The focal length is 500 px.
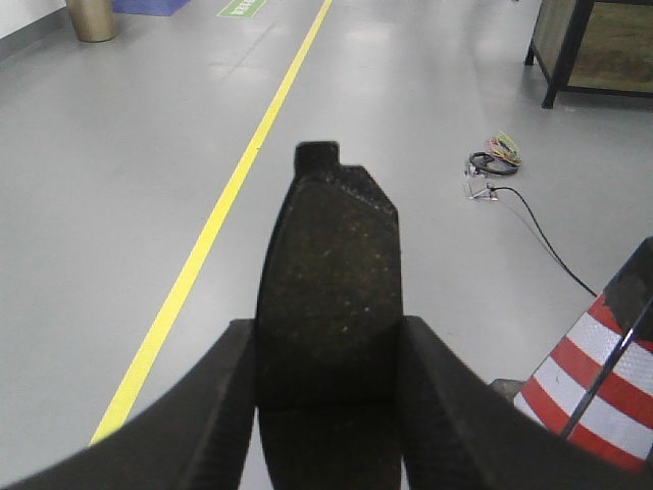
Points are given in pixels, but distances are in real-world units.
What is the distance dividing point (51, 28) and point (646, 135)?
11.620ft

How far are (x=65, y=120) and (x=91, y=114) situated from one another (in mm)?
114

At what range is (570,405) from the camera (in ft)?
2.968

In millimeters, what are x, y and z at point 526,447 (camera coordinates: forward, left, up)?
(70, -28, -30)

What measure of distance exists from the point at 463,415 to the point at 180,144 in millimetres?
2254

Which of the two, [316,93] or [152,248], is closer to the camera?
[152,248]

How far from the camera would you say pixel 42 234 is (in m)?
1.702

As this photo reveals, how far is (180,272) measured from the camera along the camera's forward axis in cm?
157.2

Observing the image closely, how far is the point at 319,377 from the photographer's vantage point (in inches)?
4.74

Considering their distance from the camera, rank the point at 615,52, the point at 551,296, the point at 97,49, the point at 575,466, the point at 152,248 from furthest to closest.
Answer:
1. the point at 97,49
2. the point at 615,52
3. the point at 152,248
4. the point at 551,296
5. the point at 575,466

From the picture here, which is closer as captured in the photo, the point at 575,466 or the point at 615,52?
the point at 575,466

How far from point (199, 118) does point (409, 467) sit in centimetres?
244.0

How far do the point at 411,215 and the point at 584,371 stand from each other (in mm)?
1013

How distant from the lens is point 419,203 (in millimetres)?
1908

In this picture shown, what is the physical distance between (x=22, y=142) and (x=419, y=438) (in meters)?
2.508

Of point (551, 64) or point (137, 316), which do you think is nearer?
point (137, 316)

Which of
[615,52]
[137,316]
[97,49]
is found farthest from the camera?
[97,49]

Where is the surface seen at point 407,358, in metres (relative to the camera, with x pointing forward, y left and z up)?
(0.108, -0.017, -0.028)

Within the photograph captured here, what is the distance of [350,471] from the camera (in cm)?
12.7

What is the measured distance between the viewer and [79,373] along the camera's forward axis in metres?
1.279

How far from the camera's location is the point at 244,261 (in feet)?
5.290

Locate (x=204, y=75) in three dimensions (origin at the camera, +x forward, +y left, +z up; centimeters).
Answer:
(281.7, 67.5, 86.0)

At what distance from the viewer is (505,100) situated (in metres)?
2.662
